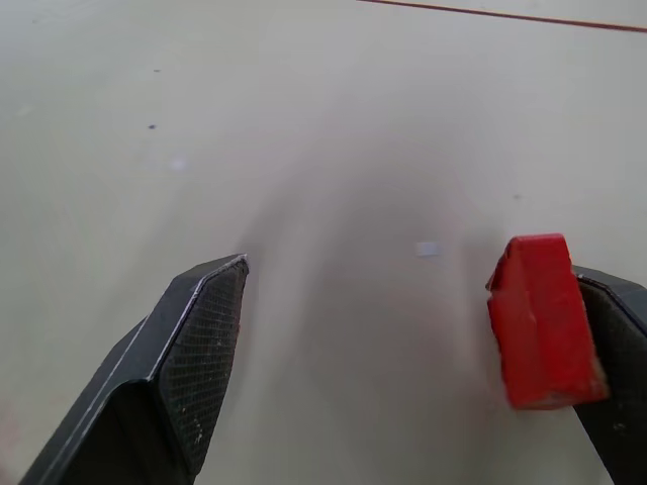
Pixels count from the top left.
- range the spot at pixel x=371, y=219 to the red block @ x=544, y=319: 5.5 centimeters
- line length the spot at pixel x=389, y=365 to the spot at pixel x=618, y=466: 4.6 centimeters
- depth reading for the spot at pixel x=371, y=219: 11.7 centimeters
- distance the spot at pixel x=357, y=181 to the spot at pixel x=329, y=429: 7.1 centimeters
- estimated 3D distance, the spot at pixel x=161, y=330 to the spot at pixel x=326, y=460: 4.9 centimeters
